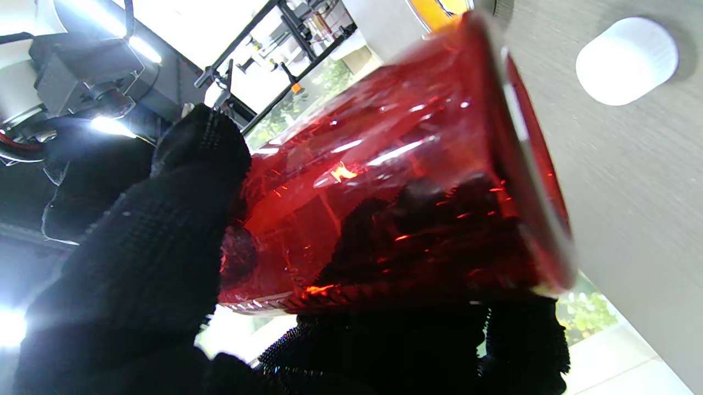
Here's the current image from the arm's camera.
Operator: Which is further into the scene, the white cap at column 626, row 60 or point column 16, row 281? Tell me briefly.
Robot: Point column 16, row 281 is the more distant one.
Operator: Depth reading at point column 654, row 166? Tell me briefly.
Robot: 15.7 centimeters.
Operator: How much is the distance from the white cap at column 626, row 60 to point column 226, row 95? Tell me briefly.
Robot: 184.4 centimeters
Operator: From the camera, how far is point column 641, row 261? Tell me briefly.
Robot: Approximately 23.5 centimeters.
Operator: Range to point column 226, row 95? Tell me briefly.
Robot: 168.7 centimeters, roughly.
